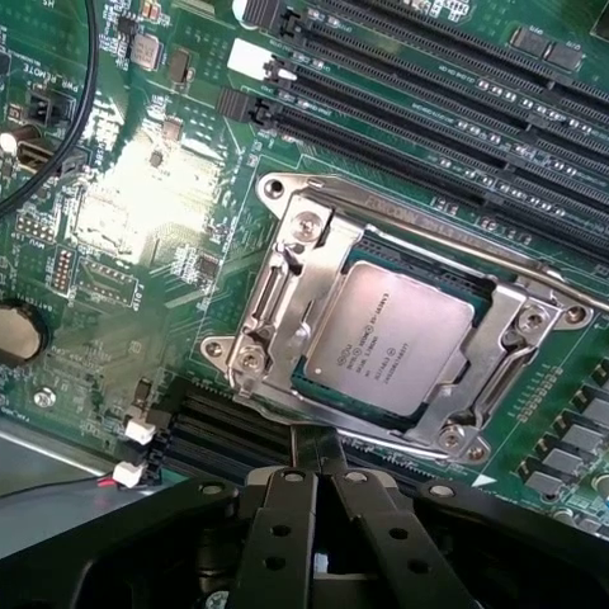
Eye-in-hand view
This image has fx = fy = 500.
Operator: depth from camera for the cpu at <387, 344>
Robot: 0.146 m
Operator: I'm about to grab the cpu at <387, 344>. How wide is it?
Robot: 0.038 m
